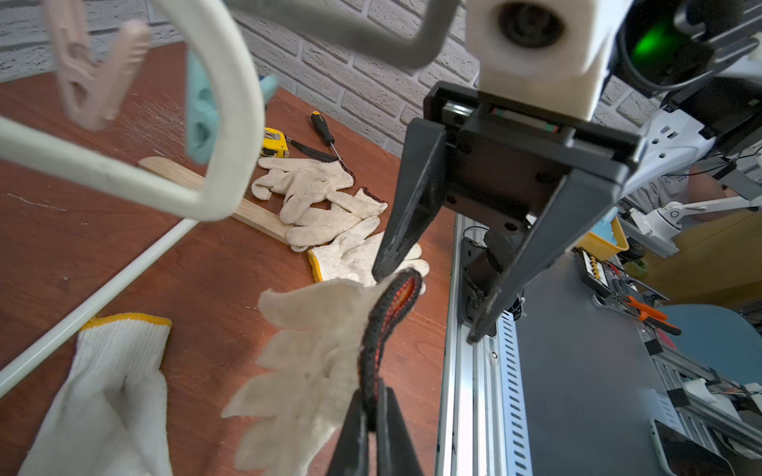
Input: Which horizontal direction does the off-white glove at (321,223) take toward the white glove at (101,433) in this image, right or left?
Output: left
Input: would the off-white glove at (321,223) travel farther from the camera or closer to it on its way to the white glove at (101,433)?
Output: closer
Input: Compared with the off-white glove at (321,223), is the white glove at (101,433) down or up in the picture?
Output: down
